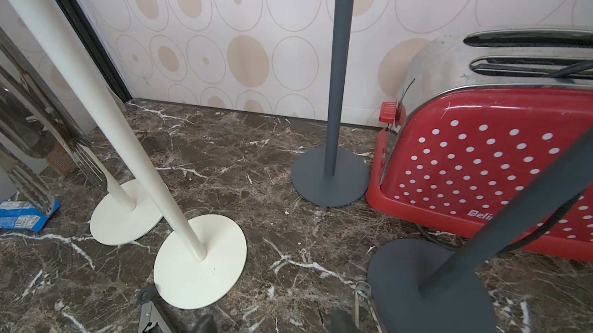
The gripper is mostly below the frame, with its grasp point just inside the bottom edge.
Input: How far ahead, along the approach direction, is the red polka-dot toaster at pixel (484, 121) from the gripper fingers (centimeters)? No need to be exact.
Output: For the fingertips to be even with the red polka-dot toaster at pixel (484, 121), the arm must advance 16 cm.
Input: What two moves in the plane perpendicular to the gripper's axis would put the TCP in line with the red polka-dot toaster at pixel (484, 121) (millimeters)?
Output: To line the gripper up with the red polka-dot toaster at pixel (484, 121) in its own frame, it should move 199 mm right and 46 mm up.
